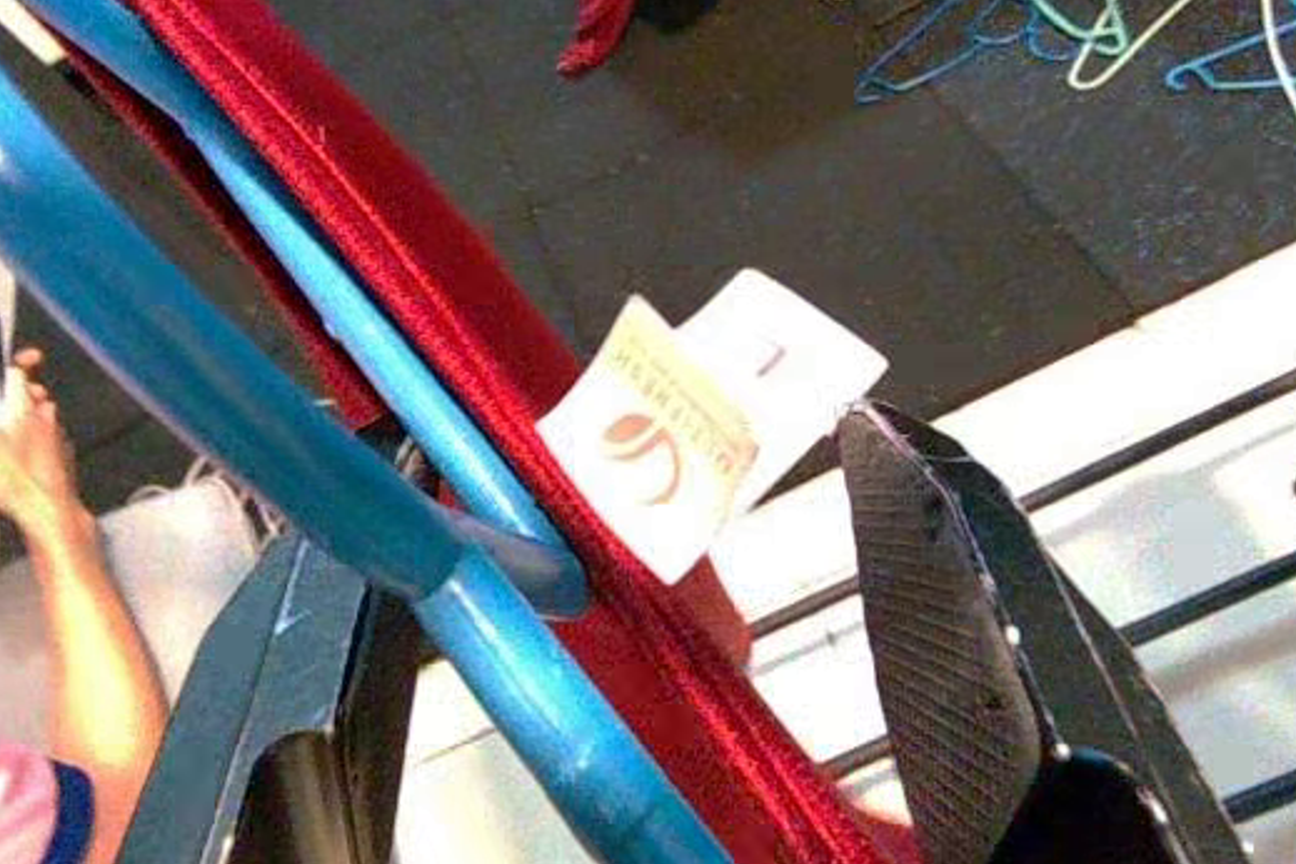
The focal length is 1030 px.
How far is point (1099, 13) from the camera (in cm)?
108.6
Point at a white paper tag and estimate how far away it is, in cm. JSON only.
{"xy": [650, 435], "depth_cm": 10.2}
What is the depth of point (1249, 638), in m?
0.755
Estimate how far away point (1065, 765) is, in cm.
6.5
